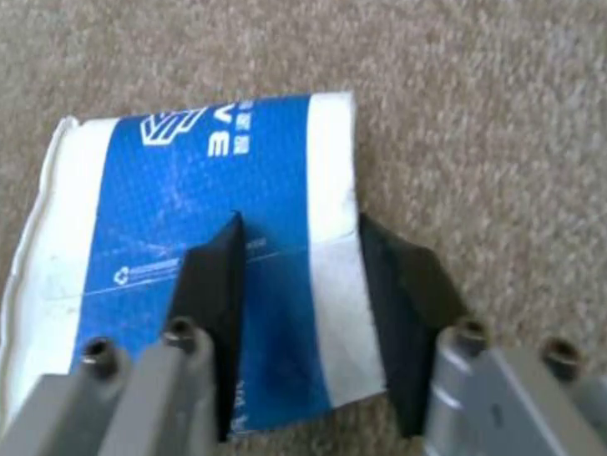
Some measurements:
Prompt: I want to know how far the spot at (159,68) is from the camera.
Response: 7.6 inches

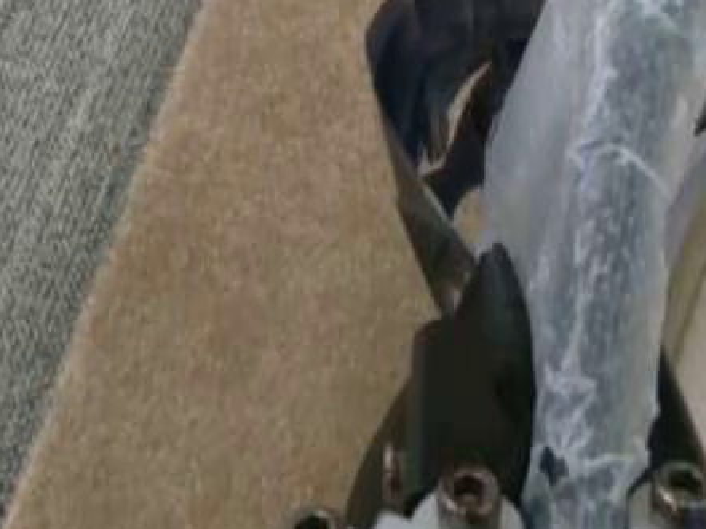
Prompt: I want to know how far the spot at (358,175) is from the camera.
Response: 18.9 inches

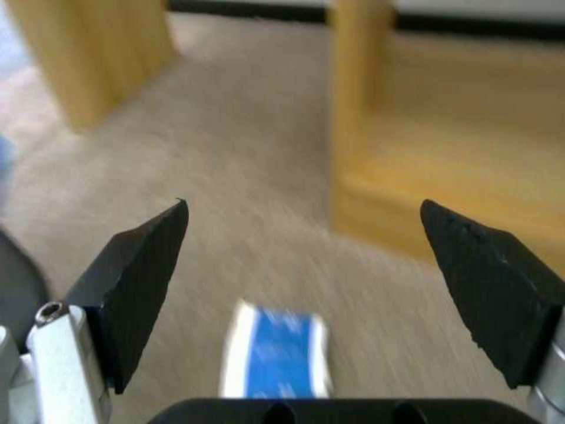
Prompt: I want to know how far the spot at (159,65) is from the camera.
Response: 37.8 inches

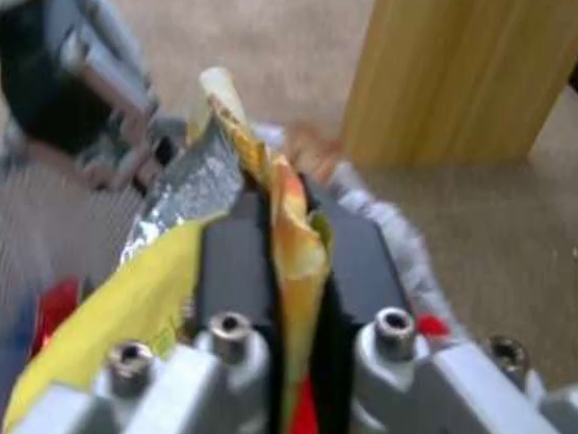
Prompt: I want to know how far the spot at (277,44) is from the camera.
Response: 40.7 inches

